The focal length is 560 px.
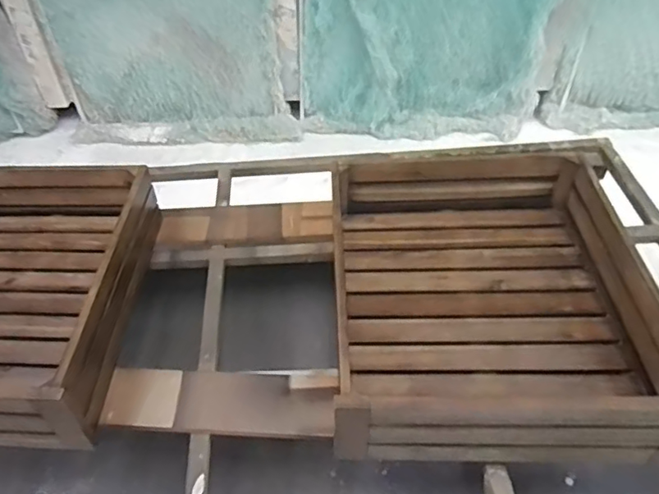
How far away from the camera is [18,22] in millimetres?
2145

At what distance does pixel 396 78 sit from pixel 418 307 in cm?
149.7

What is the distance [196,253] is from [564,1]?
5.794 feet

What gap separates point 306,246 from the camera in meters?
1.247

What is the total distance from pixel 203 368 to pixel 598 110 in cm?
216.9

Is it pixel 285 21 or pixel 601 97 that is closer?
pixel 285 21

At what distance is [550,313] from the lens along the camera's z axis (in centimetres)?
104.7

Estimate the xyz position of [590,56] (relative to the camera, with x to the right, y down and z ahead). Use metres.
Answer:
(1.041, -0.770, 2.339)

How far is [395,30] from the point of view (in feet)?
7.151

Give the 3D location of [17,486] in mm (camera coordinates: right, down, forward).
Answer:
(-700, 538, 1193)

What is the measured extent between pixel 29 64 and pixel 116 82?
1.320ft

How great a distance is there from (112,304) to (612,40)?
2.189 metres

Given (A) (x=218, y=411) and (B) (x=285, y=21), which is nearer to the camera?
(A) (x=218, y=411)

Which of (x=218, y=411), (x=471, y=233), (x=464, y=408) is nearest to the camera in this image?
(x=464, y=408)

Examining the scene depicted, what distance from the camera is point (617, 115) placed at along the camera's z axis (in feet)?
8.190

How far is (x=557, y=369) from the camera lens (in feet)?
3.131

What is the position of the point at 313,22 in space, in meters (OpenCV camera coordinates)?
(-0.067, -0.878, 2.155)

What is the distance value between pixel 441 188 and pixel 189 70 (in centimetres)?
150.8

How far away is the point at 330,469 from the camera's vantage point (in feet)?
3.637

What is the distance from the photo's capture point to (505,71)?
2325mm

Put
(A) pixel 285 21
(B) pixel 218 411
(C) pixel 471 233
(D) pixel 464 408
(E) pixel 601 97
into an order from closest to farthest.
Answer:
1. (D) pixel 464 408
2. (B) pixel 218 411
3. (C) pixel 471 233
4. (A) pixel 285 21
5. (E) pixel 601 97

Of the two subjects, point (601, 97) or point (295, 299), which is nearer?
point (295, 299)

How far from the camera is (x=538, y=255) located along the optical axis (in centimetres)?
115.5
